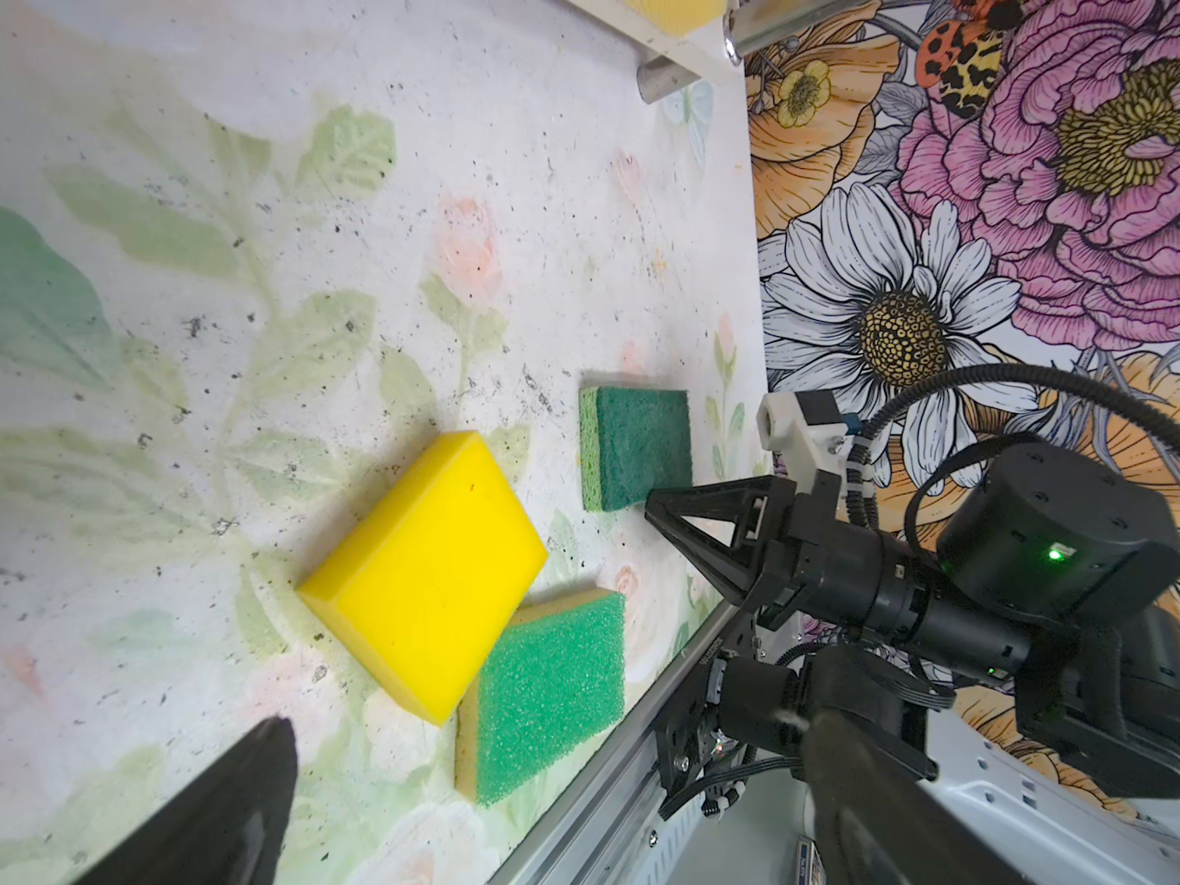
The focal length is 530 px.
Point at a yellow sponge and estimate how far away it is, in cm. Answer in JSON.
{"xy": [419, 586], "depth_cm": 19.2}
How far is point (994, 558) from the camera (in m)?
0.237
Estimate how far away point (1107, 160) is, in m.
0.475
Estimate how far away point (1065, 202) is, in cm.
49.7
